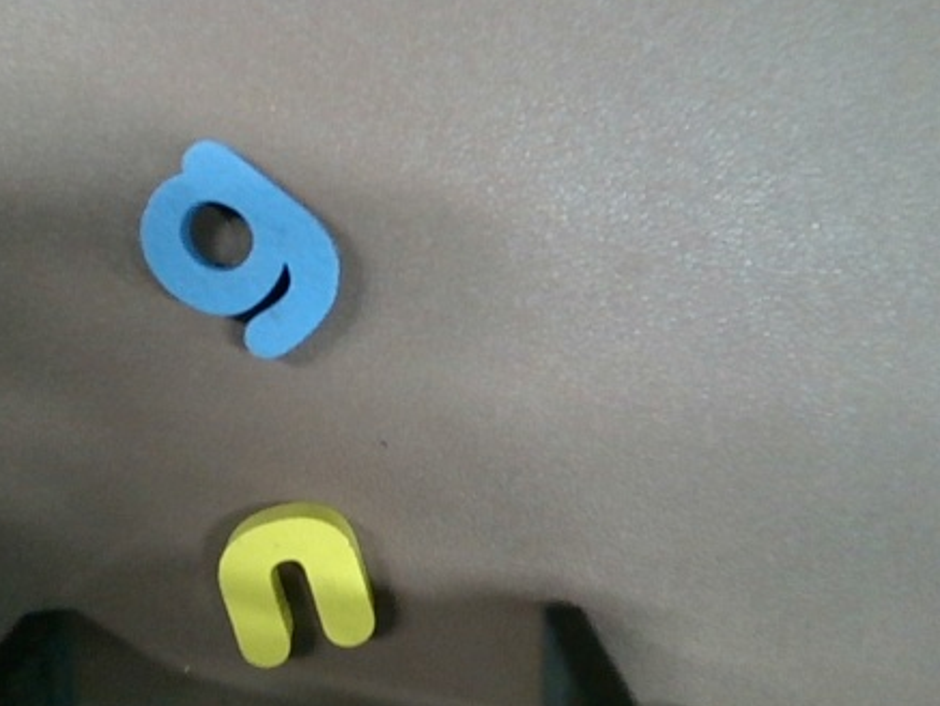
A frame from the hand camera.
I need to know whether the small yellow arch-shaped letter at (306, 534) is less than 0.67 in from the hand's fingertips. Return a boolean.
false

